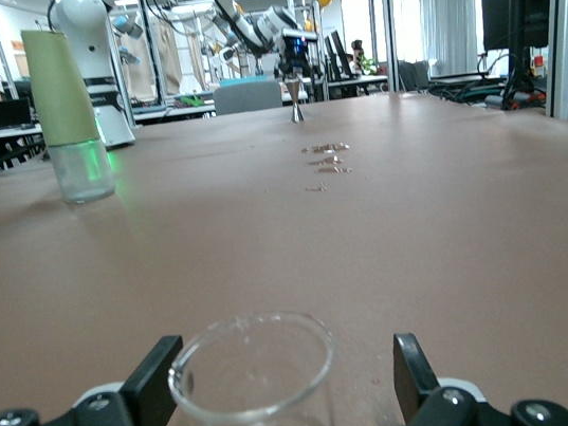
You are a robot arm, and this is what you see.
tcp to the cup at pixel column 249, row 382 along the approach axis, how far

3 centimetres

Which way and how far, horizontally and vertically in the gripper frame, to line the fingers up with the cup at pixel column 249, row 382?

2 centimetres left, 3 centimetres down

